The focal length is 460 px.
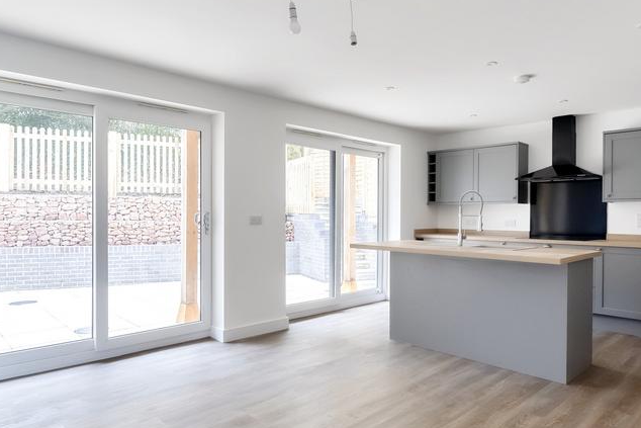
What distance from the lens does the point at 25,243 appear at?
3.65m

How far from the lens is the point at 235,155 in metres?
4.54

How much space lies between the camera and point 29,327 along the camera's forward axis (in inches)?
146

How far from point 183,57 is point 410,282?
2.71 meters

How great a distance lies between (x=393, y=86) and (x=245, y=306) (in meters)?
2.60

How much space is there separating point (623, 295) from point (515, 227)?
175 centimetres

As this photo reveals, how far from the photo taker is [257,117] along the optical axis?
15.5 ft

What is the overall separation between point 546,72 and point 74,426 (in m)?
4.25

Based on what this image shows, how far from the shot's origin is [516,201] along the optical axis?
5.74 metres

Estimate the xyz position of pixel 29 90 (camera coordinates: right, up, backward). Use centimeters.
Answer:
(-214, 91, -360)

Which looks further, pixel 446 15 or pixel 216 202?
pixel 216 202

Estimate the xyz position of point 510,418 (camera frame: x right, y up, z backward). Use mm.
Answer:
(1139, -1221, -2621)

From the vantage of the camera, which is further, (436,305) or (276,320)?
(276,320)

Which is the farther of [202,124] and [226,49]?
[202,124]

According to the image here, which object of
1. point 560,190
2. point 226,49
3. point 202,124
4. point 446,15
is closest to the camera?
point 446,15

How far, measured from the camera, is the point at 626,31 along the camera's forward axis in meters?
2.86

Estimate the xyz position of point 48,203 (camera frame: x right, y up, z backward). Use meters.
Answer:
(-2.09, 0.08, -3.72)

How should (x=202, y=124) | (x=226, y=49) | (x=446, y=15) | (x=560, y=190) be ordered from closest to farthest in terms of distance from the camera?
(x=446, y=15)
(x=226, y=49)
(x=202, y=124)
(x=560, y=190)

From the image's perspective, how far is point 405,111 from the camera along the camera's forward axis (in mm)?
5424

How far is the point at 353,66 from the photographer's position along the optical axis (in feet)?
12.4

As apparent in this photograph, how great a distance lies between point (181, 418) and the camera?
2.79m

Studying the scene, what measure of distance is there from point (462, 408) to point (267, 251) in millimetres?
2617

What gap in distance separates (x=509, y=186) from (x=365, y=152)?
1.95 metres
